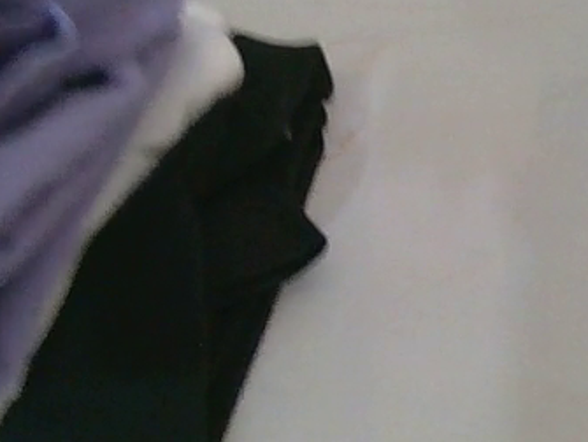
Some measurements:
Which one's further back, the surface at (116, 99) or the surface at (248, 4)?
Out of the surface at (116, 99) and the surface at (248, 4), the one further from the camera is the surface at (248, 4).

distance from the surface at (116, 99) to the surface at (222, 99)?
A string stretched from the surface at (116, 99) to the surface at (222, 99) would measure 5.6 centimeters.

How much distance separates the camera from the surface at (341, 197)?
Along the camera's viewing axis, the surface at (341, 197) is 23.8 centimeters out.

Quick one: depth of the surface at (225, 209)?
Seen from the camera, the surface at (225, 209) lies at a depth of 19.6 centimeters.

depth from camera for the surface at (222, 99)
The image puts the surface at (222, 99) at a depth of 21.4 centimeters.

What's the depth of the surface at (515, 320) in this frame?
As far as I can tell, the surface at (515, 320) is 19.5 centimeters from the camera.

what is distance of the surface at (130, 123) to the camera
The surface at (130, 123) has a depth from the camera of 17.5 centimeters.

